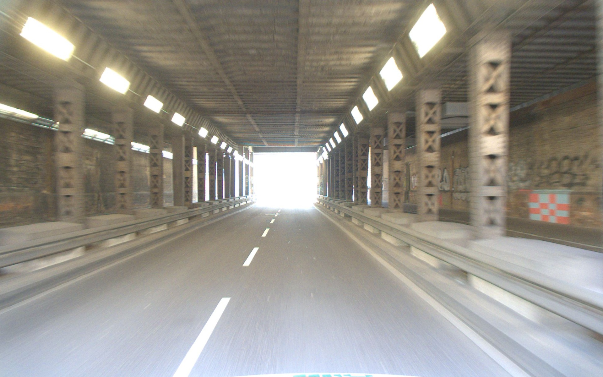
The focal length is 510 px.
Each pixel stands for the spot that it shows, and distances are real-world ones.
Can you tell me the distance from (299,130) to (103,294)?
2305 centimetres

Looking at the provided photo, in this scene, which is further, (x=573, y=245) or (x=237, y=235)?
(x=237, y=235)

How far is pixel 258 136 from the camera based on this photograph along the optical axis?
33412 mm

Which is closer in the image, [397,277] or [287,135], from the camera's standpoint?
[397,277]

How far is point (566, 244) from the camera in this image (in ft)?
20.0

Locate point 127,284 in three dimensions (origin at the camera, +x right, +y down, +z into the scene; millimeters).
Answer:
(-2877, 1524, 8156)

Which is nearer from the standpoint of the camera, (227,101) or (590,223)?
(590,223)

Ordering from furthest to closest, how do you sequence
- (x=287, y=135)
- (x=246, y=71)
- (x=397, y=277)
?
(x=287, y=135), (x=246, y=71), (x=397, y=277)

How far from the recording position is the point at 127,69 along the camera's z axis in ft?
43.8

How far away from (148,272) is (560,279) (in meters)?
7.15

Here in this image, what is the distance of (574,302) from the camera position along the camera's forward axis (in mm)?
4444

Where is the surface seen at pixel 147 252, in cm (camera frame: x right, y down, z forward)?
(-393, 158, 1255)

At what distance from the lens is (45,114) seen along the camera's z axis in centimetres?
2194

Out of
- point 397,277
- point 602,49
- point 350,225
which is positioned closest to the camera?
point 397,277

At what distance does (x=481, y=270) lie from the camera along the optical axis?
655 centimetres

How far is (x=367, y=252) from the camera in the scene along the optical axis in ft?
39.7

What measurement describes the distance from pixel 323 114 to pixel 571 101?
10.4m

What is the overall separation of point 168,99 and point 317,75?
598 cm

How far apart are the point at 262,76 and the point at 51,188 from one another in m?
13.1

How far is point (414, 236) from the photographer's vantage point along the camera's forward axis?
10275mm

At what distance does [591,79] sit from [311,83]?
27.9ft

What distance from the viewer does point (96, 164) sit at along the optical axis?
27.9 m

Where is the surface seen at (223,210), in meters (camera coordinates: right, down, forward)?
(-5.08, 1.43, 30.96)
